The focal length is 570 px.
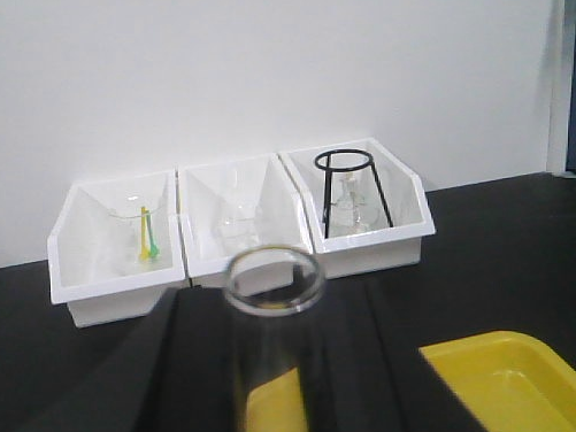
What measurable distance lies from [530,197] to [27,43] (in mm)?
791

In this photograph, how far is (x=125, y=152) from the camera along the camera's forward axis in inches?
33.25

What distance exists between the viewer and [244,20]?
31.39 inches

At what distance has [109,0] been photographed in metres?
0.750

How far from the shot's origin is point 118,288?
671 mm

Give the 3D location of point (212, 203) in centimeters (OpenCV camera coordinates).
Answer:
(-12.1, -1.9, 89.0)

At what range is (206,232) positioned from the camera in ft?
2.842

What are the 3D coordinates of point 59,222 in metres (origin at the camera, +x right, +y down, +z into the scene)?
(-0.297, 0.008, 0.723)

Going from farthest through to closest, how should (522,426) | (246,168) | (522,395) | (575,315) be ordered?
(246,168), (575,315), (522,395), (522,426)

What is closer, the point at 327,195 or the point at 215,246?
the point at 327,195

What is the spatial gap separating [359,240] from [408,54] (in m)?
0.335

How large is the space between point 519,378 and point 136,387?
558mm

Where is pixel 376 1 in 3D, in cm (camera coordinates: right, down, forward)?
(13.1, -31.8, 82.5)

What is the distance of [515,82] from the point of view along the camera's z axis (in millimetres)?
924

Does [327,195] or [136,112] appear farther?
[136,112]

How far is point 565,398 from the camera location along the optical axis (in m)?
0.517

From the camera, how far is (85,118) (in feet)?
2.660

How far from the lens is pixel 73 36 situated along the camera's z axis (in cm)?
76.0

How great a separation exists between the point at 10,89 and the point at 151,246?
0.296 m

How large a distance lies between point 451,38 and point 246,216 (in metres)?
0.424

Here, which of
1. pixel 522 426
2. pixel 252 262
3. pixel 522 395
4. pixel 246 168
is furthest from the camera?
pixel 246 168

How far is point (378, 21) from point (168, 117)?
349 mm

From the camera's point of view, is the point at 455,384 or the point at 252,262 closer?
the point at 252,262
